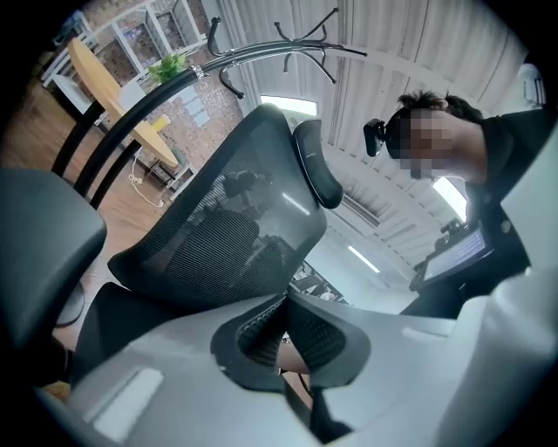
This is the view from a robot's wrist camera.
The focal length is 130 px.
What depth does the camera see the spot at pixel column 330, row 269 at? Answer in a sentence.
The spot at pixel column 330, row 269 is at a depth of 375.1 cm.
At what distance from the camera does the spot at pixel column 283, row 284 appear? Answer in a sentence.
The spot at pixel column 283, row 284 appears at a camera distance of 43.0 cm.
Which sits in front relative to the camera, the spot at pixel column 214, row 132 or the spot at pixel column 354, row 140? Answer in a sentence.
When the spot at pixel column 214, row 132 and the spot at pixel column 354, row 140 are compared by distance to the camera, the closer is the spot at pixel column 354, row 140.
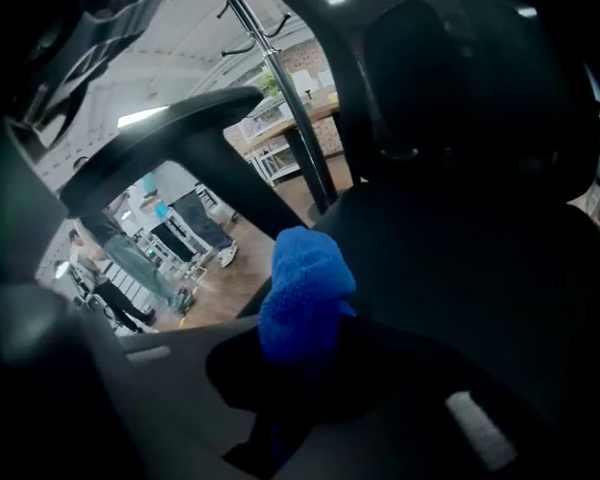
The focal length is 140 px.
What depth does the camera see the spot at pixel column 237, row 204 at? Answer in a sentence.
The spot at pixel column 237, row 204 is at a depth of 17.9 cm.
At what distance from the camera does the spot at pixel column 341, row 225 appear? Answer in a sentence.
The spot at pixel column 341, row 225 appears at a camera distance of 18.1 cm.
Which sits in front relative to the camera, the spot at pixel column 272, row 354 or the spot at pixel column 269, row 219? Answer in a sentence.
When the spot at pixel column 272, row 354 and the spot at pixel column 269, row 219 are compared by distance to the camera, the closer is the spot at pixel column 272, row 354.
